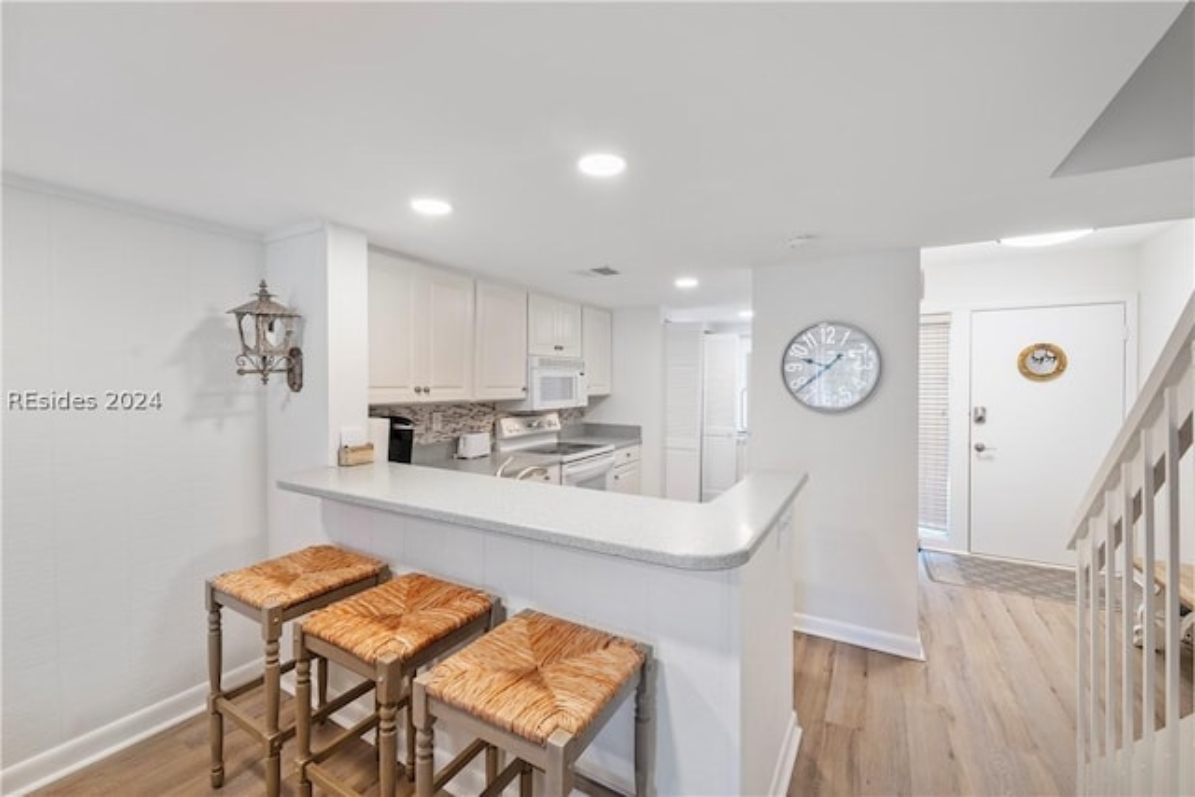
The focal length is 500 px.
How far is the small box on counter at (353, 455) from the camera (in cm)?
227.0
